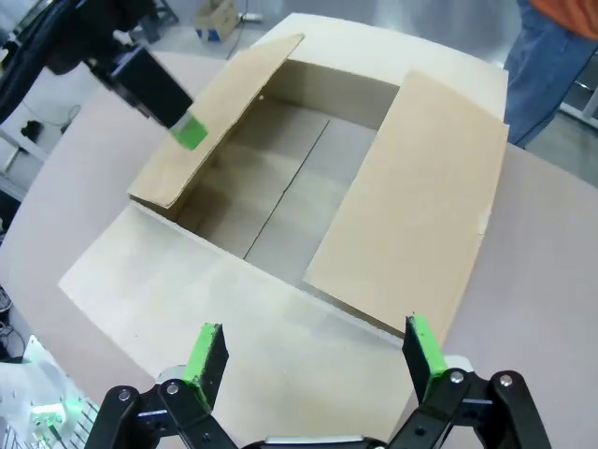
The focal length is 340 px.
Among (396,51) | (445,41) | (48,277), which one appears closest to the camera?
(396,51)

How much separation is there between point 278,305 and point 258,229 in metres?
0.156

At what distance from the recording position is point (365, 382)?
0.781 feet

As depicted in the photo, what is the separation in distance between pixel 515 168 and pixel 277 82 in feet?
1.150

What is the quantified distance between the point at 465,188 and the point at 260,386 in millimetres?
241

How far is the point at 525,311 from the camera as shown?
326 millimetres

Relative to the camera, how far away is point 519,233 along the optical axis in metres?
0.360

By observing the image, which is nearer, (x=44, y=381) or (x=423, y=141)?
(x=423, y=141)

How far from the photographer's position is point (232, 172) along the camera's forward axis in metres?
0.457

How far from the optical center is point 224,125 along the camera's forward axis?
12.26 inches

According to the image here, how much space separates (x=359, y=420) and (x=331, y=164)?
31.3 cm

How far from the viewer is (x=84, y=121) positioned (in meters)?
0.590

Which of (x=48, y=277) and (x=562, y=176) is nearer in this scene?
(x=562, y=176)

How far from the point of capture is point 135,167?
1.653 feet

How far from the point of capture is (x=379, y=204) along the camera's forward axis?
10.55 inches

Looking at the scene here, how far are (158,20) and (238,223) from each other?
91.87 inches

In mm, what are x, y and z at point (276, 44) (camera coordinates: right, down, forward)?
(-27, -217, 357)

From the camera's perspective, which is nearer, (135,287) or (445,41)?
(135,287)

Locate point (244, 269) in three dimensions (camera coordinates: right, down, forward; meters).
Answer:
(-0.049, 0.035, 0.299)

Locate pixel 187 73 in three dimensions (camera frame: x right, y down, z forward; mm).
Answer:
(-210, -293, 568)

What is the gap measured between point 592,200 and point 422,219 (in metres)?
0.327

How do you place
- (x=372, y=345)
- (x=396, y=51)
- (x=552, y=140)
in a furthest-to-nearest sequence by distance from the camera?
(x=552, y=140)
(x=396, y=51)
(x=372, y=345)

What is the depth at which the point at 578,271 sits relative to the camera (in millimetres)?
325
